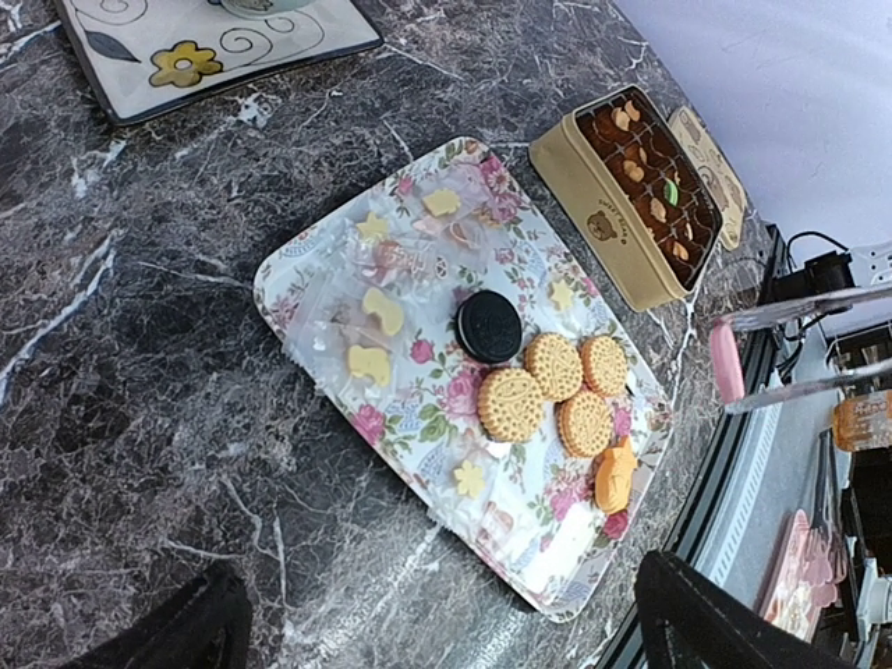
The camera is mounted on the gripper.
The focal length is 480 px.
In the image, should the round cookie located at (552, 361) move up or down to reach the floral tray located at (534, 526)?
Down.
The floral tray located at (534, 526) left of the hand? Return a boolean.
False
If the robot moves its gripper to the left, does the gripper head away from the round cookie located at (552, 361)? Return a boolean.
True
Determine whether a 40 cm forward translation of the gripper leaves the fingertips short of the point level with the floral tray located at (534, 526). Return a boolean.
False
